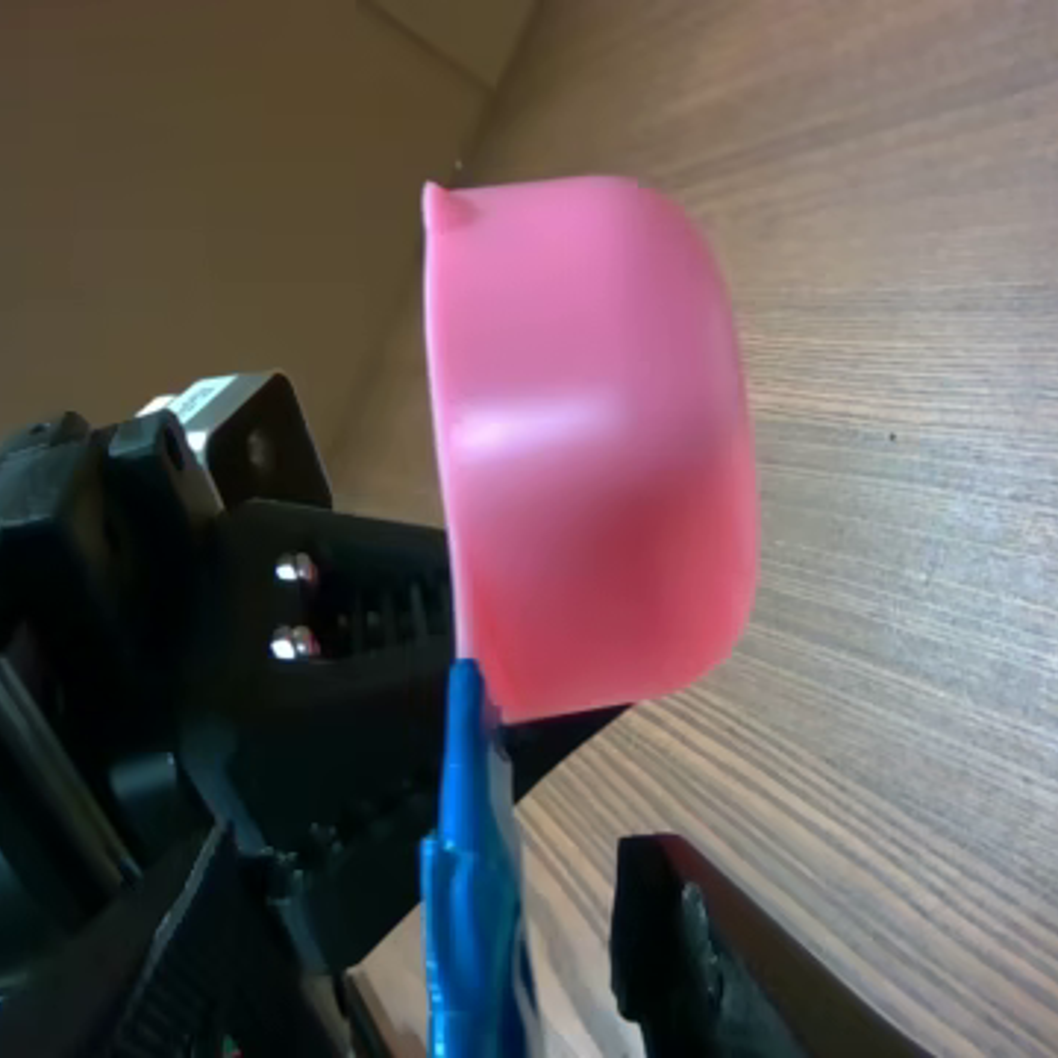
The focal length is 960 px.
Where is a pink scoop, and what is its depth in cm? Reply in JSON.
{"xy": [598, 468], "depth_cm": 10.1}
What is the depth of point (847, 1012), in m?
0.06
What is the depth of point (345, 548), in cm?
16.0
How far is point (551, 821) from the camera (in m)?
0.43
